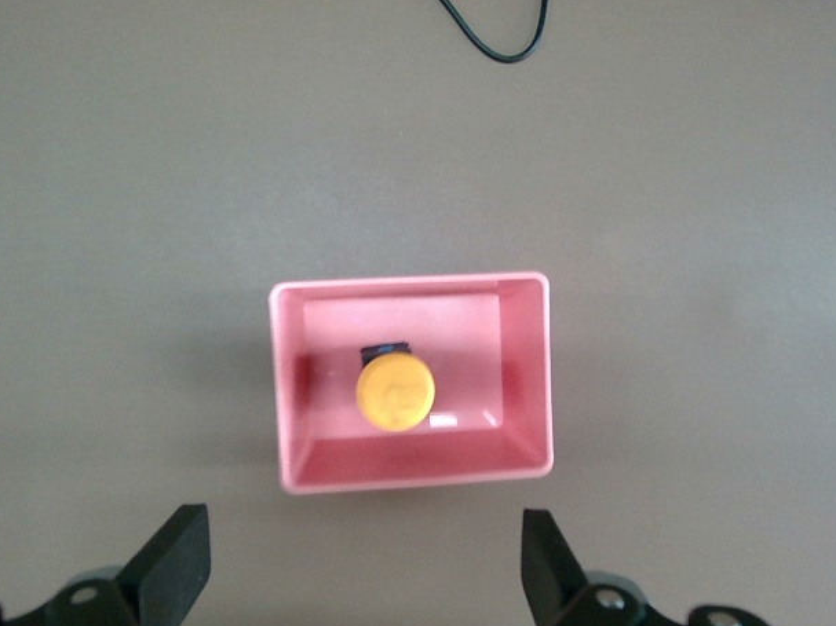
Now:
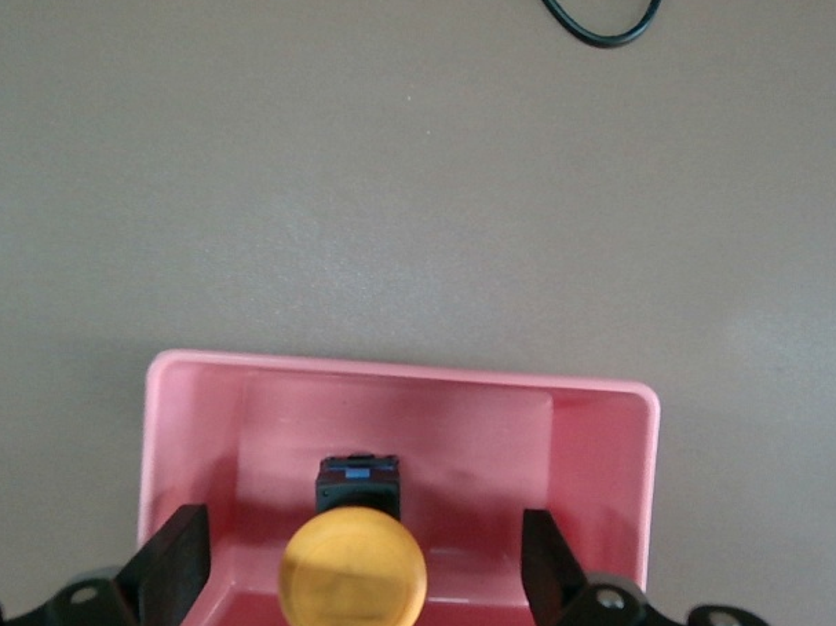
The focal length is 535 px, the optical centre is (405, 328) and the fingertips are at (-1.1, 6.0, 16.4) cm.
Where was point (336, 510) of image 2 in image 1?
[381, 356]
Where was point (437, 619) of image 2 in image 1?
[440, 435]
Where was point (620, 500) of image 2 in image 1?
[535, 342]
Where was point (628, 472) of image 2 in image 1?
[537, 325]
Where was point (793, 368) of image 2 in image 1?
[649, 261]
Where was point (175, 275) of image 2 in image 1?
[248, 245]
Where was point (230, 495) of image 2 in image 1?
[305, 379]
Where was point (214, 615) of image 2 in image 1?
[308, 449]
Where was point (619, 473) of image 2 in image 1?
[533, 328]
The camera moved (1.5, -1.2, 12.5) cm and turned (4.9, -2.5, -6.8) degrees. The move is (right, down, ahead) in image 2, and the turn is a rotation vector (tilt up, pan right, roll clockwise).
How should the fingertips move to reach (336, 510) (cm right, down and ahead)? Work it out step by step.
In image 1: (381, 356)
Lens distortion: small
Without the rotation = (381, 356) rotated by (-4.9, 2.5, 6.8) degrees = (398, 400)
Parallax in y = 400 - 510 = -110 px
Pixels from centre = 400 - 328 = 72 px
Depth = (focal length × move down - pixels from centre × move ahead) / parallax = (535 × (-1.2) - 72 × 12.5) / (-110) = (-642 - 900) / (-110) = -1542 / (-110) = 14.0 cm
Right of the camera = (x - centre x) × depth / focal length = (336 - 405) × 14.0 / 535 = -1.8 cm
Down from the camera = (y - centre y) × depth / focal length = (510 - 328) × 14.0 / 535 = 4.8 cm
Offset = (right, down, depth) - fingertips = (-1.8, 4.8, 14.0) - (-1.1, 6.0, 16.4) = (-0.7, -1.2, -2.4) cm
Is that point where the fingertips would close? maybe
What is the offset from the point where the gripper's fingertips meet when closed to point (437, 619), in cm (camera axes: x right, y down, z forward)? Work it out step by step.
In image 1: (440, 435)
Lens distortion: small
Without the rotation = (440, 435) rotated by (-4.9, 2.5, 6.8) degrees = (448, 489)
Parallax in y = 489 - 619 = -130 px
Pixels from centre = 489 - 328 = 161 px
Depth = (focal length × move down - pixels from centre × move ahead) / parallax = (535 × (-1.2) - 161 × 12.5) / (-130) = (-642 - 2012.5) / (-130) = -2654.5 / (-130) = 20.4 cm
Right of the camera = (x - centre x) × depth / focal length = (437 - 405) × 20.4 / 535 = 1.2 cm
Down from the camera = (y - centre y) × depth / focal length = (619 - 328) × 20.4 / 535 = 11.1 cm
Offset = (right, down, depth) - fingertips = (1.2, 11.1, 20.4) - (-1.1, 6.0, 16.4) = (2.3, 5.1, 4.0) cm
Is that point where the fingertips would close? no
